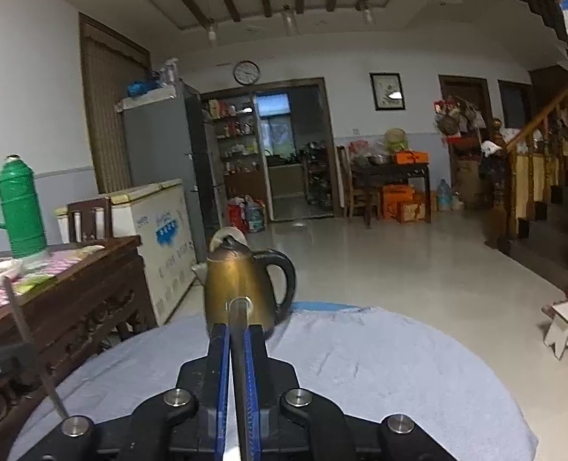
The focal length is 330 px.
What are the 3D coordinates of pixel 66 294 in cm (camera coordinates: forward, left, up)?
(62.5, 49.5, -14.5)

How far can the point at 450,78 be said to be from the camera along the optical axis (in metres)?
4.234

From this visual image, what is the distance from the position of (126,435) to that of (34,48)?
2.563 meters

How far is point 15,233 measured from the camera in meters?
0.730

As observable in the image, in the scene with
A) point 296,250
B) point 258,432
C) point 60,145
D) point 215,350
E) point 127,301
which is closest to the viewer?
point 258,432

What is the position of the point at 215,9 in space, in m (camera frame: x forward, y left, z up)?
(3.115, 0.673, 2.554)

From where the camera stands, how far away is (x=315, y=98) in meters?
4.642

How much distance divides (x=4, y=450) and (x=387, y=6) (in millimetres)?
4788

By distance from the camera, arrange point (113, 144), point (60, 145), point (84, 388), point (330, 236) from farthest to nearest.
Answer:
point (330, 236)
point (113, 144)
point (60, 145)
point (84, 388)

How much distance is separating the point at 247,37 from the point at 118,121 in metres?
2.362

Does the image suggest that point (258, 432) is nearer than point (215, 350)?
Yes

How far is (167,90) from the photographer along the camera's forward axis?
273.0 cm

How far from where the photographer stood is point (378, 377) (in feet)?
1.781

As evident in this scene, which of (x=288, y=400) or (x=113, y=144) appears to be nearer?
(x=288, y=400)

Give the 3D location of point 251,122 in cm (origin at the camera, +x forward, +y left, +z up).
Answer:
(465.5, 44.2, 158.4)

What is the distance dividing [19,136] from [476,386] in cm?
234.2

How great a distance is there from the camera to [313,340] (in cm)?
69.0

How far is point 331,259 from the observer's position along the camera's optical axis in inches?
120.07

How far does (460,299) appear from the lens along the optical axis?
1999 millimetres

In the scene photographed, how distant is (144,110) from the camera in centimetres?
277.4

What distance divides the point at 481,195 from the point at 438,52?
2.213 metres

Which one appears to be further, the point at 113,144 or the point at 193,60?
the point at 193,60

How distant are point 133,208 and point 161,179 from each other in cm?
127.4
